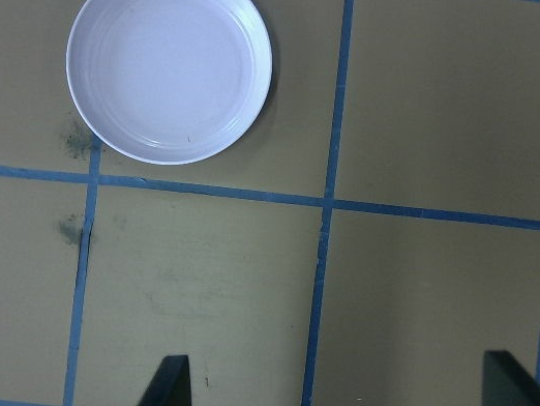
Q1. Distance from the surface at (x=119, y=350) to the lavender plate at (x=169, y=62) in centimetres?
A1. About 29.4 cm.

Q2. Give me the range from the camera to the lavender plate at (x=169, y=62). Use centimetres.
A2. About 48.6 cm.

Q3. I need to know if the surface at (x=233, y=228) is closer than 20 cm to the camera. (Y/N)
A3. N.

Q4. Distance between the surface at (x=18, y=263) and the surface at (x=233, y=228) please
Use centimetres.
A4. About 21.9 cm.

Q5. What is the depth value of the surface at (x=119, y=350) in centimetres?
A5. About 49.6 cm.

